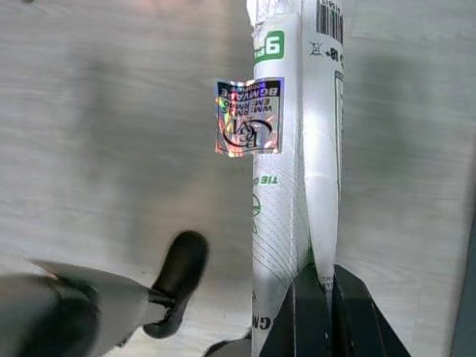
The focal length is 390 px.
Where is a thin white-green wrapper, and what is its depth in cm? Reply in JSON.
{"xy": [281, 238], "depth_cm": 10.4}
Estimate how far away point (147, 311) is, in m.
0.546
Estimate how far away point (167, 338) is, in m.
0.651
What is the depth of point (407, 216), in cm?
60.6
